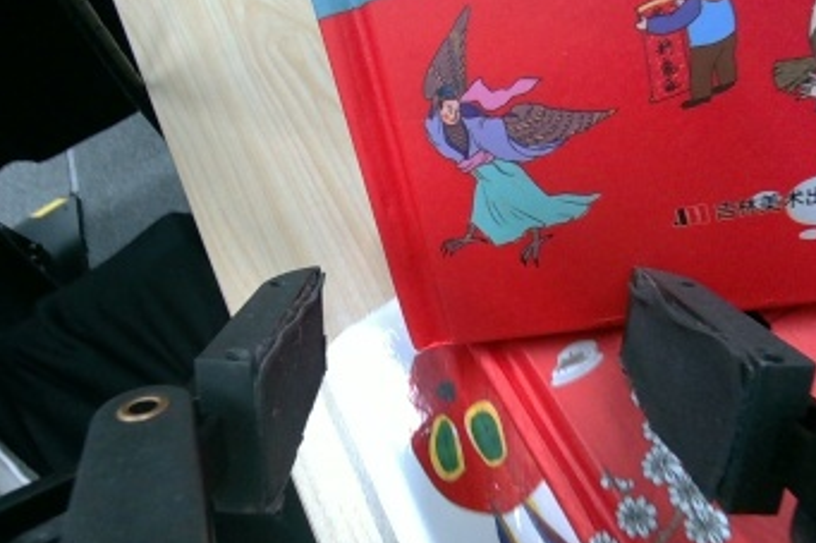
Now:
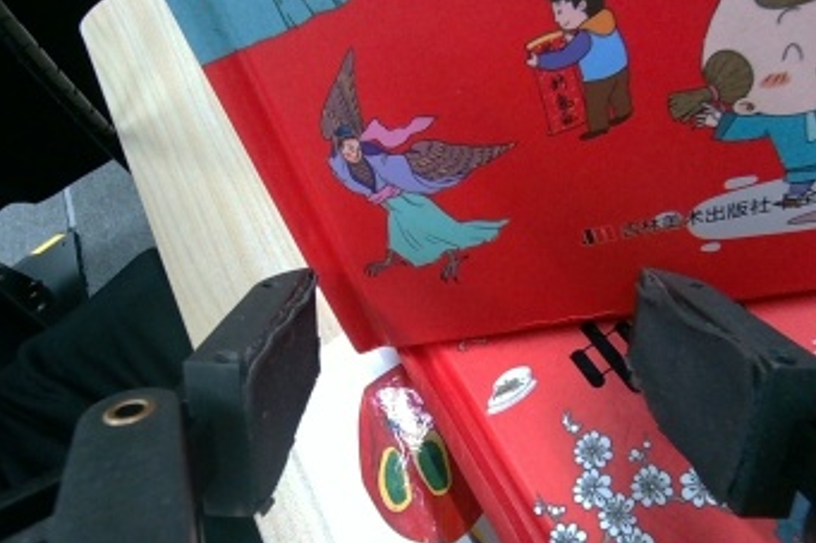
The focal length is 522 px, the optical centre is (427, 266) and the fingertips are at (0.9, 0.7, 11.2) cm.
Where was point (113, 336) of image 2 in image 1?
[138, 297]
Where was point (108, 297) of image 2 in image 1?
[125, 260]
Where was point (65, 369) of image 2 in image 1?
[88, 328]
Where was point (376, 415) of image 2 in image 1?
[430, 378]
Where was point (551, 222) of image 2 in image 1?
[644, 199]
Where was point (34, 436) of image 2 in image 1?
[56, 393]
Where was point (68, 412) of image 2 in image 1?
[90, 372]
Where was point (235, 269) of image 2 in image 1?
[274, 234]
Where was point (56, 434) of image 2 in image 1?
[78, 392]
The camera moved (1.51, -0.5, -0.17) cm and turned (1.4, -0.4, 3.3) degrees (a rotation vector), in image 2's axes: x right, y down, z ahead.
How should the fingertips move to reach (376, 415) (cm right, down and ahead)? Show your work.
Same point in image 1: (430, 378)
Lens distortion: small
Without the rotation = (430, 378) rotated by (-1.4, 0.4, -3.3) degrees = (441, 391)
Shift in x = 441 − 376 = 65 px
Pixels from centre = 441 − 427 = 14 px
Depth = (focal length × move right − pixels from centre × move ahead) / shift = (522 × 1.51 − 14 × (-0.17)) / 65 = (788.22 − (-2.38)) / 65 = 790.6 / 65 = 12.2 cm
Right of the camera = (x − centre x) × depth / focal length = (376 − 427) × 12.2 / 522 = -1.2 cm
Down from the camera = (y − centre y) × depth / focal length = (415 − 266) × 12.2 / 522 = 3.5 cm
From the fingertips = (right, down, depth) − fingertips = (-1.2, 3.5, 12.2) − (0.9, 0.7, 11.2) = (-2.1, 2.8, 1.0) cm
Between the fingers? no
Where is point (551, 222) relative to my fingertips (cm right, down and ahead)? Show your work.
Same point in image 1: (644, 199)
Lens distortion: small
Without the rotation = (644, 199) rotated by (-1.4, 0.4, -3.3) degrees = (644, 199)
Shift in x = 644 − 551 = 93 px
Pixels from centre = 644 − 427 = 217 px
Depth = (focal length × move right − pixels from centre × move ahead) / shift = (522 × 1.51 − 217 × (-0.17)) / 93 = (788.22 − (-36.89)) / 93 = 825.11 / 93 = 8.9 cm
Right of the camera = (x − centre x) × depth / focal length = (551 − 427) × 8.9 / 522 = 2.1 cm
Down from the camera = (y − centre y) × depth / focal length = (222 − 266) × 8.9 / 522 = -0.8 cm
From the fingertips = (right, down, depth) − fingertips = (2.1, -0.8, 8.9) − (0.9, 0.7, 11.2) = (1.2, -1.5, -2.3) cm
Between the fingers? no
